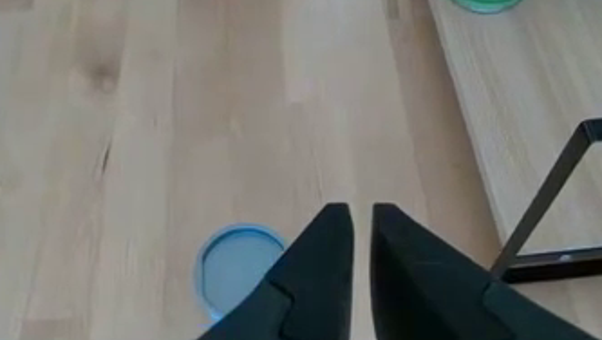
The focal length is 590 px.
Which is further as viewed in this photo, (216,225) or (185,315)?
(216,225)

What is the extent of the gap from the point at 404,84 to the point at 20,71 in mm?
336

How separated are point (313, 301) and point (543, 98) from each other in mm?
390

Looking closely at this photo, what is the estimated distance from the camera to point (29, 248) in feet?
1.398

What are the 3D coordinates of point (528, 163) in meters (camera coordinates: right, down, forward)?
(0.151, -0.005, 0.389)

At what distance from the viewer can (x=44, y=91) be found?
50.1cm

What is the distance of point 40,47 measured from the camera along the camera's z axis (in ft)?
1.729

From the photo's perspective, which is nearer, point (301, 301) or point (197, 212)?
point (301, 301)

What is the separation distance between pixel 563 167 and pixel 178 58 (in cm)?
34.6

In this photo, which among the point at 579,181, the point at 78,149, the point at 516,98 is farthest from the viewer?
the point at 78,149

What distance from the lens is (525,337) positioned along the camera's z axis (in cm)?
6.2

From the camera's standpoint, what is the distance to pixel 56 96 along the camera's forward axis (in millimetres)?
496

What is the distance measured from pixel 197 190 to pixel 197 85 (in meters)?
0.101

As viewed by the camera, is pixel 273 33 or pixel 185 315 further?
pixel 273 33

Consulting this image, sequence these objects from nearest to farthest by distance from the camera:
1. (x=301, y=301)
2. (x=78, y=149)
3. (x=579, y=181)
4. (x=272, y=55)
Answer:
(x=301, y=301)
(x=579, y=181)
(x=78, y=149)
(x=272, y=55)

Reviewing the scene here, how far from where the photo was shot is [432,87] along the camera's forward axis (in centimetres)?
47.9

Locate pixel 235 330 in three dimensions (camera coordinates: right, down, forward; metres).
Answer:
(-0.007, 0.017, 0.063)

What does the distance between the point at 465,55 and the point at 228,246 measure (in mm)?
225

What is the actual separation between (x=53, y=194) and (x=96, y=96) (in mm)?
95

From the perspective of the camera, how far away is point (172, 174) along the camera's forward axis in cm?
45.2

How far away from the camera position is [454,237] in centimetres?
41.3

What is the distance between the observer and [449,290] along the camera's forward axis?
7.3cm

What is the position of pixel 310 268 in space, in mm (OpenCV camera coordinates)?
(1, 13, 79)
